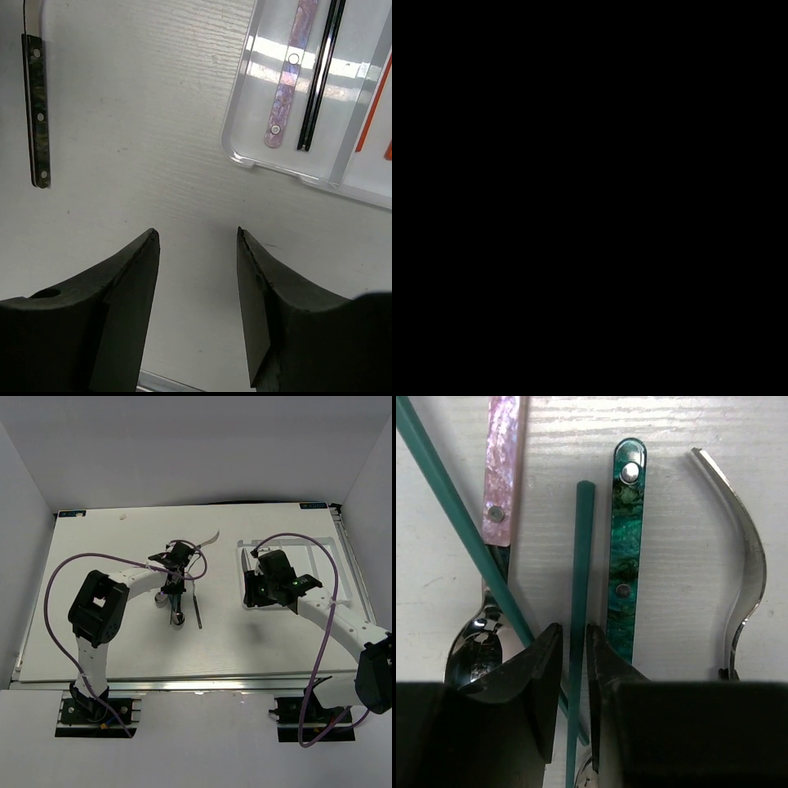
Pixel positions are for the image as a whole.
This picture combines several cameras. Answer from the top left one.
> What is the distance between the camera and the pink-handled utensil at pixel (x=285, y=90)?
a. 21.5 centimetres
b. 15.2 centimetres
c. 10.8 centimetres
a
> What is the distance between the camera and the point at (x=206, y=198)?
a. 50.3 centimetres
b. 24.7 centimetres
b
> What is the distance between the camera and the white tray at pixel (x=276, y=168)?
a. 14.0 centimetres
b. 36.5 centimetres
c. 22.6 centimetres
c
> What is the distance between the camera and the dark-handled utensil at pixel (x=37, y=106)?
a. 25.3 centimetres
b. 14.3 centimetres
a
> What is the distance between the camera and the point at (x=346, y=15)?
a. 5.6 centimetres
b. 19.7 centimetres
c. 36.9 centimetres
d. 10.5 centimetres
b
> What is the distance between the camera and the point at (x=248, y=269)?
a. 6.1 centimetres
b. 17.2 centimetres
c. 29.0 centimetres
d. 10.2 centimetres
d
